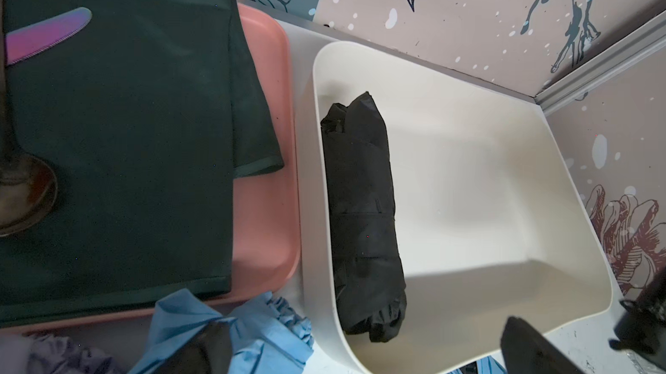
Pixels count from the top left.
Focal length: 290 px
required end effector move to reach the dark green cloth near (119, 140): 172 millimetres to the left, then 15 millimetres up, then 124 millimetres forward
